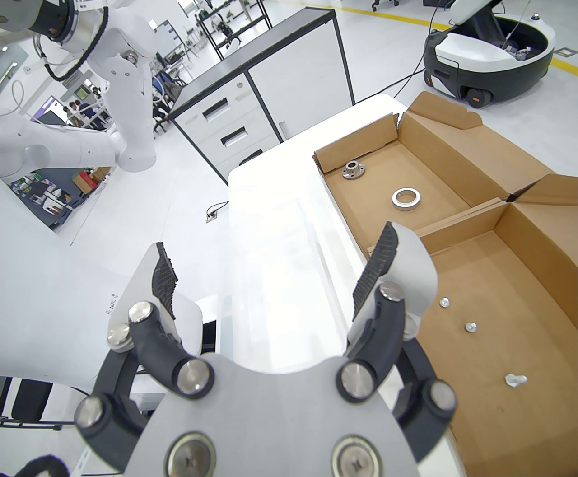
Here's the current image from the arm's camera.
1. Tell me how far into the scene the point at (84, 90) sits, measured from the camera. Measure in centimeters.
423.9 centimeters.
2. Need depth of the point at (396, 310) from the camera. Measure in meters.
0.069 meters.
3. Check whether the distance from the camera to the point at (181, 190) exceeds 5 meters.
Nope.
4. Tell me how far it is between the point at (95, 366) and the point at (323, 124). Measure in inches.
32.8 inches.
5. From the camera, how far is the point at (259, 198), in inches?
26.1 inches.
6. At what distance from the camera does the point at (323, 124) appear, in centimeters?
72.4 centimeters.
